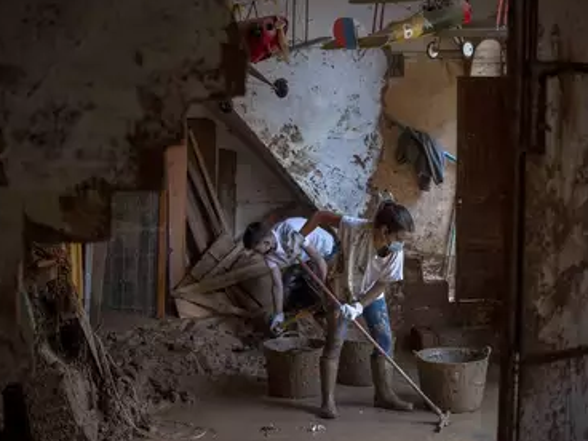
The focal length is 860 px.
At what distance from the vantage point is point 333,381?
6.74m

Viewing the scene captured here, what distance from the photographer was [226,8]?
8.98 ft

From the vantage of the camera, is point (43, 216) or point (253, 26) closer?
point (43, 216)

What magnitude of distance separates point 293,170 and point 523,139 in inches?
257

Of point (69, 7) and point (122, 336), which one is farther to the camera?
point (122, 336)

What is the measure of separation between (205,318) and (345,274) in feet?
9.87

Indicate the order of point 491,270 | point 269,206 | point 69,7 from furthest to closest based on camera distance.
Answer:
1. point 269,206
2. point 491,270
3. point 69,7

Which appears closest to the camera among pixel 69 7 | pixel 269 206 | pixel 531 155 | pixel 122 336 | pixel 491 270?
pixel 69 7

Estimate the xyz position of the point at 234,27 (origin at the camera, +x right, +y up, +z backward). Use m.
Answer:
(-0.19, 0.61, -2.76)

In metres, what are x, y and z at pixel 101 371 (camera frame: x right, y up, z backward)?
(-1.41, -1.10, -6.24)

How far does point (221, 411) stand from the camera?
6942 mm

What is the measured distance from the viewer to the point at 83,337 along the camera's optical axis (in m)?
6.19

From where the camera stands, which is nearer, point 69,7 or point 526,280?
point 69,7

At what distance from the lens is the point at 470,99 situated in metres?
3.91

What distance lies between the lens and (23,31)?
2618mm

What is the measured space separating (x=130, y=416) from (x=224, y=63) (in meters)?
4.19

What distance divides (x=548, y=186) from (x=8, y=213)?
2.05 meters

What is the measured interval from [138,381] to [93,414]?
3.94 feet

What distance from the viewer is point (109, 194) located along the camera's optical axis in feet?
8.92

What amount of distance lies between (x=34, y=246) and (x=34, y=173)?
11.6 ft

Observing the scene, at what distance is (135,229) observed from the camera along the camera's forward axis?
9.37 meters

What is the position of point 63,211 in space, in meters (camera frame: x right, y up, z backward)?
(-0.73, 0.03, -2.69)

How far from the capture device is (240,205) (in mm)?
10175
